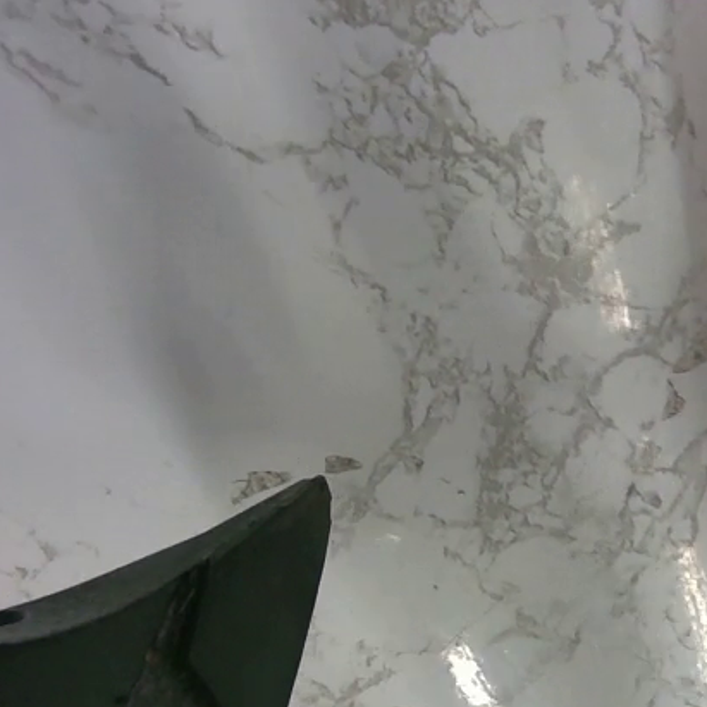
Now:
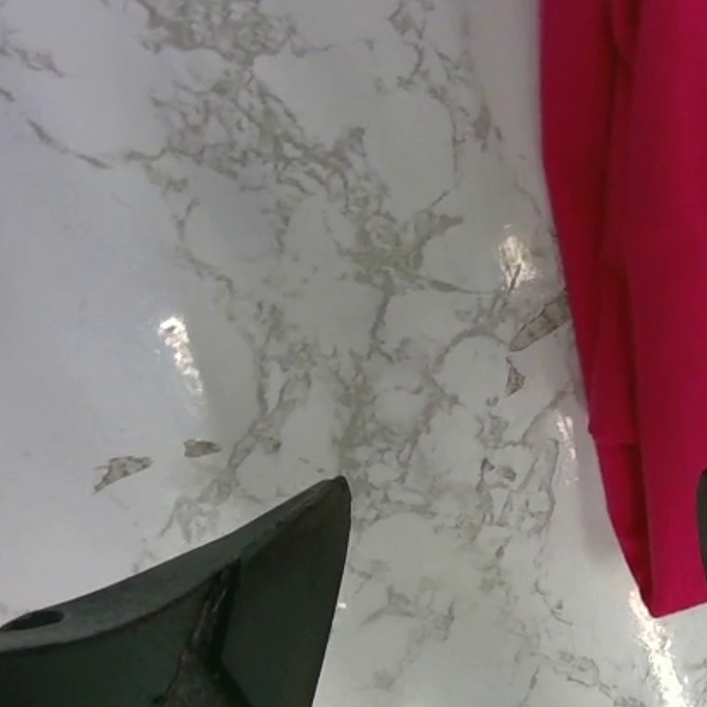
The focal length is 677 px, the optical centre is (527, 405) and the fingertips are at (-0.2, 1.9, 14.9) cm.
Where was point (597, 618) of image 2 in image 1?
out of view
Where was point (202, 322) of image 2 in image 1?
[351, 333]
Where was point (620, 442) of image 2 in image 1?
out of view
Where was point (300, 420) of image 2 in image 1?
[445, 439]
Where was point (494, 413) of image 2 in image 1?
[647, 438]
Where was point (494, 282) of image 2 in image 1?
[666, 298]
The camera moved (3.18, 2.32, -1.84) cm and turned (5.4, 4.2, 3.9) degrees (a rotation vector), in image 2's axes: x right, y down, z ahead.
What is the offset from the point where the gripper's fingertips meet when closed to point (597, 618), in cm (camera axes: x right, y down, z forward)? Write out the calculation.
Same point in image 1: out of view, so can't triangulate
Depth ≈ 24.7 cm
Right of the camera = (x − centre x) × depth / focal length = (597 − 527) × 24.7 / 677 = 2.6 cm
Down from the camera = (y − centre y) × depth / focal length = (618 − 405) × 24.7 / 677 = 7.8 cm
Offset = (right, down, depth) − fingertips = (2.6, 7.8, 24.7) − (-0.2, 1.9, 14.9) = (2.8, 5.9, 9.8) cm
Would closing now pinch that exact spot? no
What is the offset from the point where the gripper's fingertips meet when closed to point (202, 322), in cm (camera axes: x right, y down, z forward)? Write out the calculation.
Same point in image 1: (351, 333)
Lens distortion: small
With the camera's turn undone = (351, 333) rotated by (-5.4, -4.2, -3.9) degrees = (295, 410)
Disparity in x = 295 − 202 = 93 px
Pixels from centre = 295 − 527 = -232 px
Depth = (focal length × move right − pixels from centre × move ahead) / disparity = (677 × 3.18 − (-232) × (-1.84)) / 93 = (2152.86 − 426.88) / 93 = 1725.98 / 93 = 18.6 cm
Right of the camera = (x − centre x) × depth / focal length = (202 − 527) × 18.6 / 677 = -8.9 cm
Down from the camera = (y − centre y) × depth / focal length = (322 − 405) × 18.6 / 677 = -2.3 cm
Offset = (right, down, depth) − fingertips = (-8.9, -2.3, 18.6) − (-0.2, 1.9, 14.9) = (-8.7, -4.2, 3.7) cm
Would closing now pinch that exact spot? no
